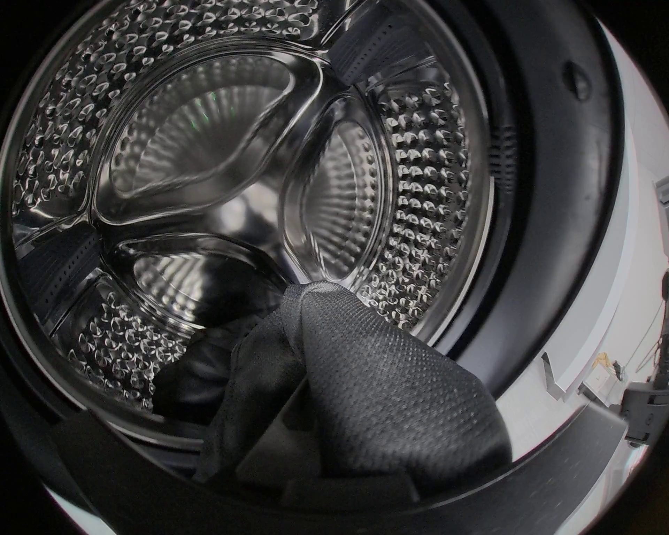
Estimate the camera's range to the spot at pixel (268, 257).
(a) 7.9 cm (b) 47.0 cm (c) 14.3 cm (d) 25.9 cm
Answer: d
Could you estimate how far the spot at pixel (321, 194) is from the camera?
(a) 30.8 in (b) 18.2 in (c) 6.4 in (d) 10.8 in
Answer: d
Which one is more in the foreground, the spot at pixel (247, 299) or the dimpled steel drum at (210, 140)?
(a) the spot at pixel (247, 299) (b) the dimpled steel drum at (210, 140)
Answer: b
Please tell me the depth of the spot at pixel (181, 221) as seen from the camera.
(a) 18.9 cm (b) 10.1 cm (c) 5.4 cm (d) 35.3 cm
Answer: a
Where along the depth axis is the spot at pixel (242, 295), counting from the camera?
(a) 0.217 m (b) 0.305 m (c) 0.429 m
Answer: b
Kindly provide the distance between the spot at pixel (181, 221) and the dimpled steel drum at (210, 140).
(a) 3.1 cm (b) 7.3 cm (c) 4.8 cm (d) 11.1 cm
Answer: d
